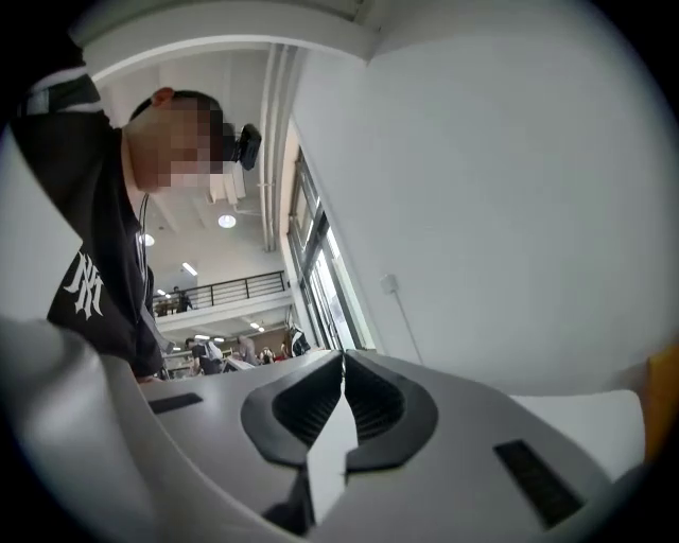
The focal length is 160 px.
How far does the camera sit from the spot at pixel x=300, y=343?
about 3.6 metres

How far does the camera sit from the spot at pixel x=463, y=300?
about 0.5 metres

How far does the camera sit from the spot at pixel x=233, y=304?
about 4.4 metres

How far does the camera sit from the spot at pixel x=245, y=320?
about 4.9 metres

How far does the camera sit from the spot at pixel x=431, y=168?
about 0.5 metres

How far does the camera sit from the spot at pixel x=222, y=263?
about 4.7 metres

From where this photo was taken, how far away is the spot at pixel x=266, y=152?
about 2.9 metres

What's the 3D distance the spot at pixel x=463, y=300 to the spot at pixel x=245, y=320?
about 6.1 metres

